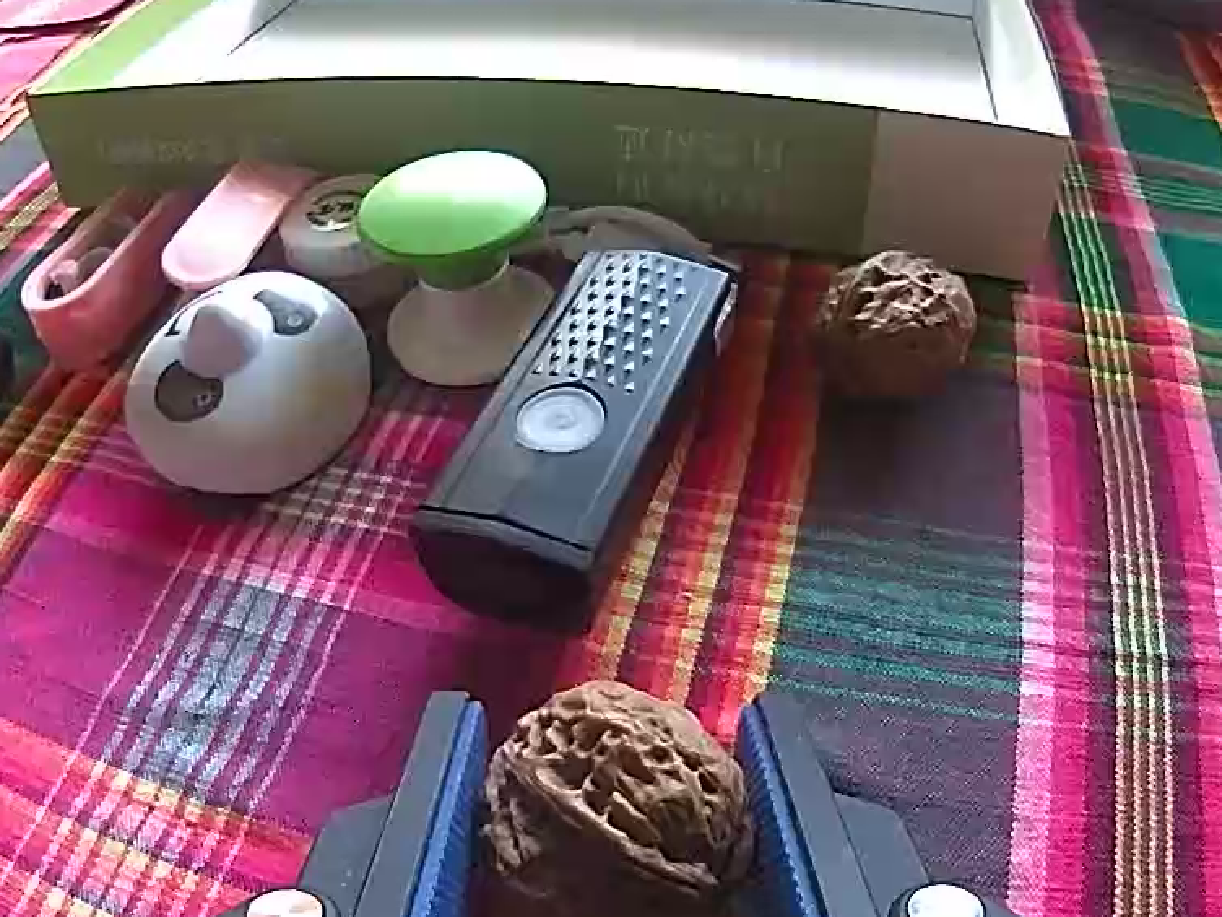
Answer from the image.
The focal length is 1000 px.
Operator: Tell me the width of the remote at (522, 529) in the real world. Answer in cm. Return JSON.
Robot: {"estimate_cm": 2.7}
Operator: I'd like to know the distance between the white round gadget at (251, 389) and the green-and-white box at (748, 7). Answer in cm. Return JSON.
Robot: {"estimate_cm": 21.0}
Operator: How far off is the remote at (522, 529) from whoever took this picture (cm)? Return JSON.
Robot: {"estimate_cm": 12.8}
